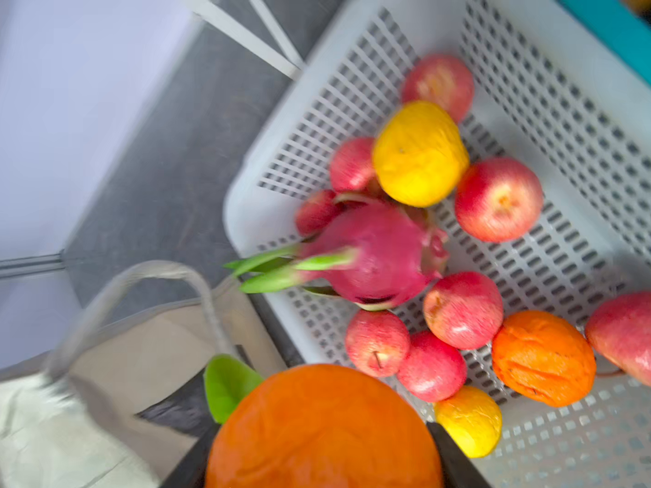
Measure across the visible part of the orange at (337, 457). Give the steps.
Physical span ≈ 5.4 cm
Edges: (209, 457), (439, 457)
Apparent span = 439 − 209 = 230 px
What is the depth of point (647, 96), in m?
0.150
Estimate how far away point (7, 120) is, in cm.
43.8
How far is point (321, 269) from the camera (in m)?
0.246
